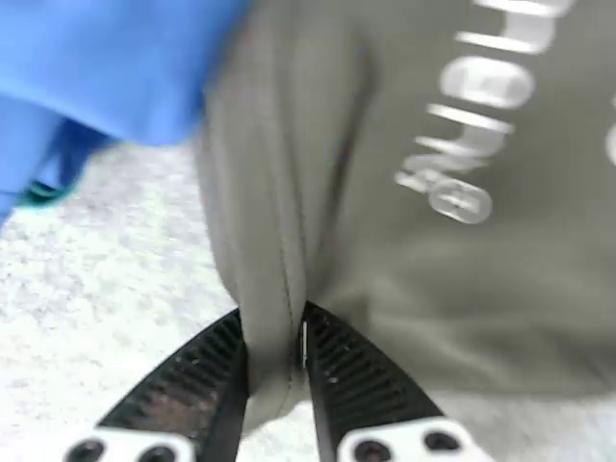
- distance from the spot at pixel (131, 212) to the spot at pixel (64, 338) in cm?
= 6.8
- distance from the spot at pixel (274, 302) to the spot at pixel (431, 257) in cm?
= 4.8
- distance from the spot at pixel (75, 201) to the spot at pixel (470, 237) in cm?
= 11.9
- What is the depth value of the spot at pixel (75, 201) in cm?
= 13.6
- Compare the depth of the spot at pixel (470, 237) and the spot at pixel (64, 338); which is closer to the camera?
= spot at pixel (470, 237)
- I'd like the distance from the camera to the spot at pixel (131, 212). [cm]
= 13.8
- How far away does the spot at pixel (473, 243) sit from the point where this was shot in cm?
= 12.8
- Report the depth value at the spot at pixel (274, 302). [cm]
= 12.2
